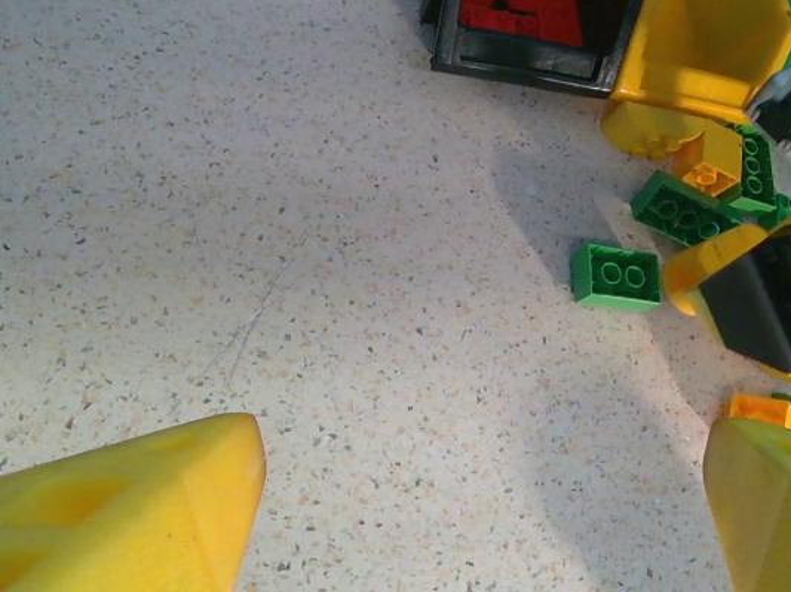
Quick one: in the hand's frame, is the yellow bin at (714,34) up or down from the tool line, and how far? Answer in a sentence. In the eye-in-hand camera, the up/down gap between the gripper's aim and the yellow bin is 0.8 cm up.
How far across, left or right, is the yellow bin from the jaws? Answer in a sentence. With respect to the gripper tips, the lateral displacement of the yellow bin is 17.8 cm right.
Am I, at my fingertips, closer than 56 cm to the small green brick at (612,276)? yes
what's the forward distance to the yellow bin from the fingertips along the gripper's axis
Answer in a sentence. To be level with the yellow bin, the gripper must still advance 40.6 cm.
